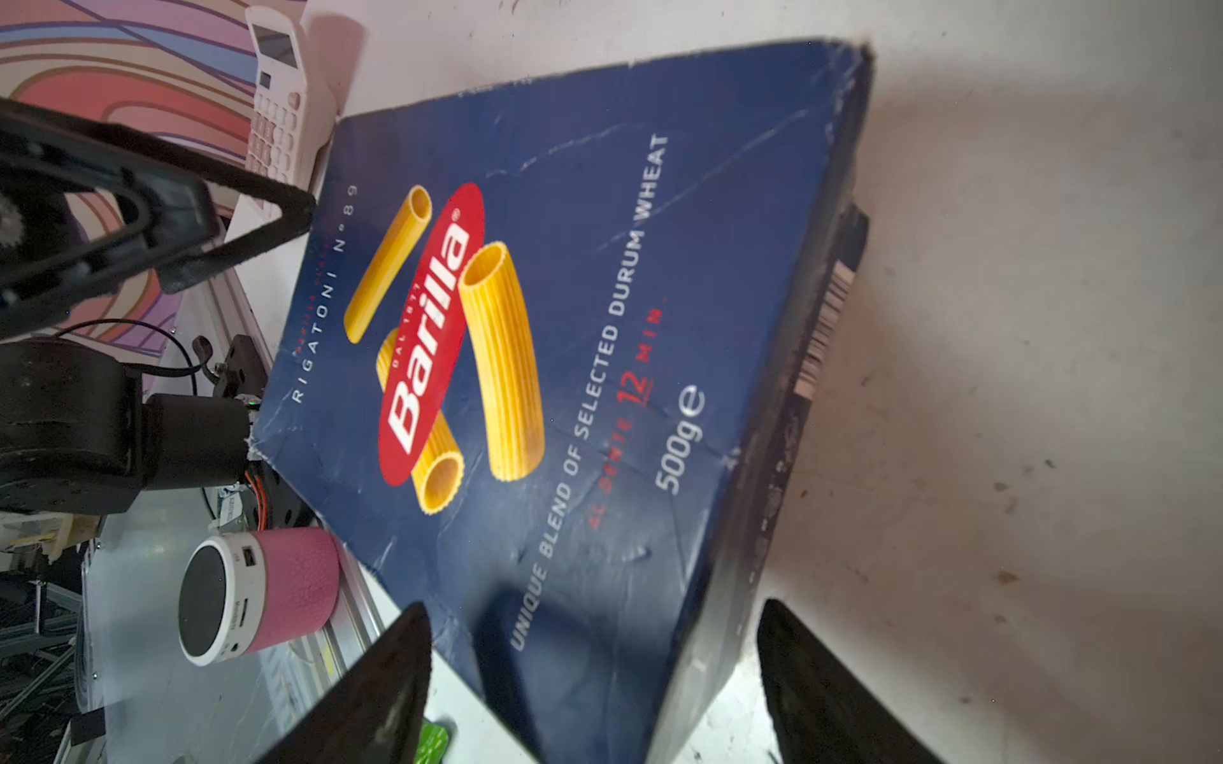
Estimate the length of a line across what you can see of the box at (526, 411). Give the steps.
Real size: about 13.6 cm
Endpoints: (461, 678), (610, 67)
Size in pixels = sqrt((610 - 461)^2 + (678 - 67)^2) = 629 px
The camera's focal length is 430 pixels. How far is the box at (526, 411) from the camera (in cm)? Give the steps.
Depth = focal length * real size / size in pixels = 430 * 13.6 / 629 = 9.3 cm
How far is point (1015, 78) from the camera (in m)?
0.11
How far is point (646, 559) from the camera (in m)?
0.08
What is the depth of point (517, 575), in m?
0.09
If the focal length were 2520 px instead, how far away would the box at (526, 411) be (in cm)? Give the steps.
Depth = focal length * real size / size in pixels = 2520 * 13.6 / 629 = 54.5 cm
